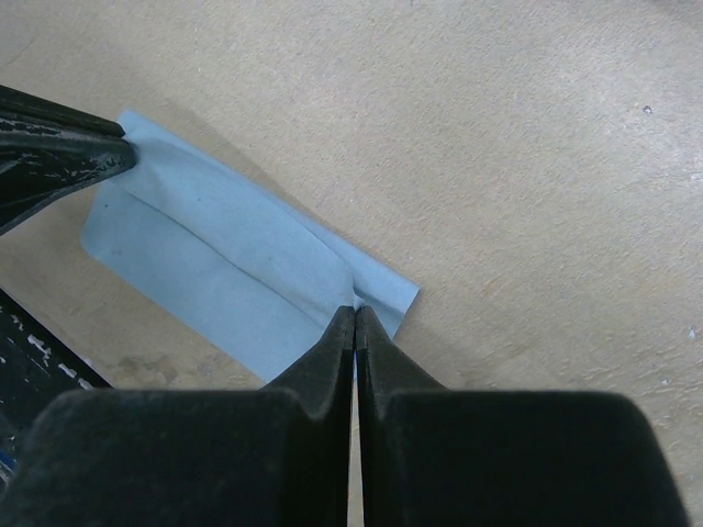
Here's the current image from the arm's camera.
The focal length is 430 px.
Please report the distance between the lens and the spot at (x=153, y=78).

17.4 centimetres

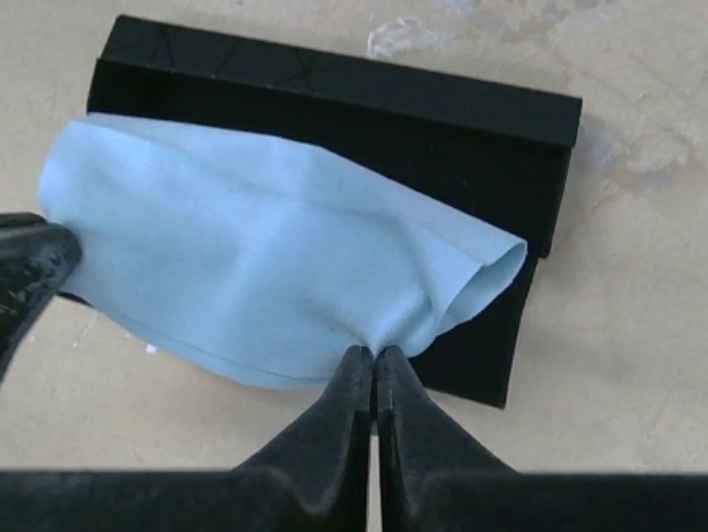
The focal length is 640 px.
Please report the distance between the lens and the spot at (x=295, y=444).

8.8 centimetres

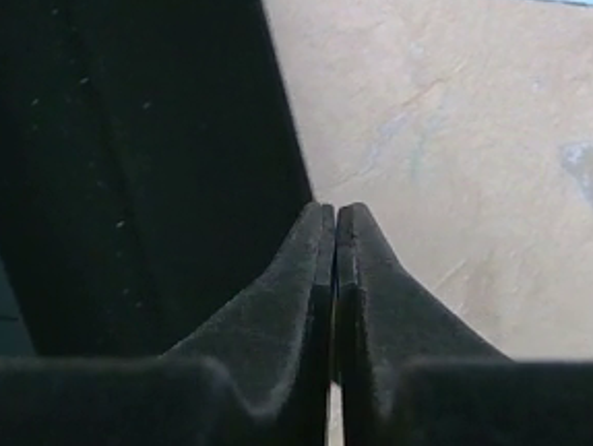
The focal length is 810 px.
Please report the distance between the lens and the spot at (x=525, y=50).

26.3 centimetres

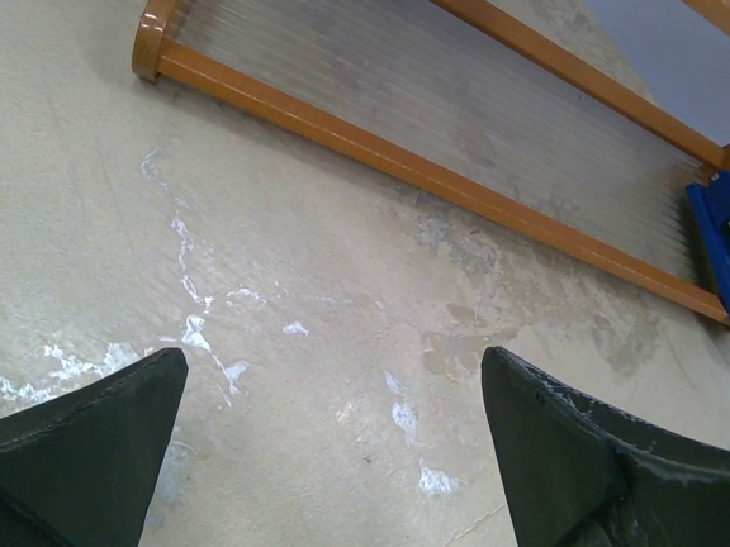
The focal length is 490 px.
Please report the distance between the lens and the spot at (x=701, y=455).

7.1 centimetres

